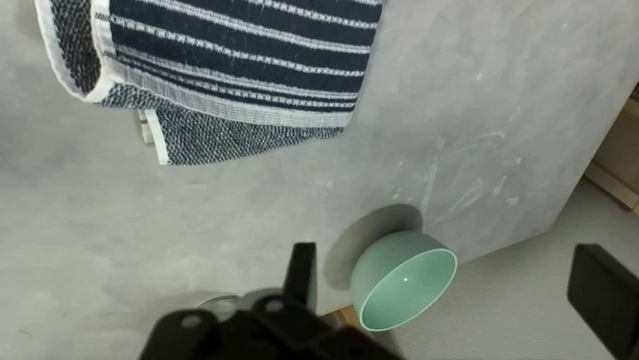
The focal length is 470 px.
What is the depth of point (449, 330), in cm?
88.6
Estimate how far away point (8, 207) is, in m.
0.352
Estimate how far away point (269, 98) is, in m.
0.342
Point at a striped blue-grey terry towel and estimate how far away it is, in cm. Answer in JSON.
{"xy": [230, 53], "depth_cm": 31.1}
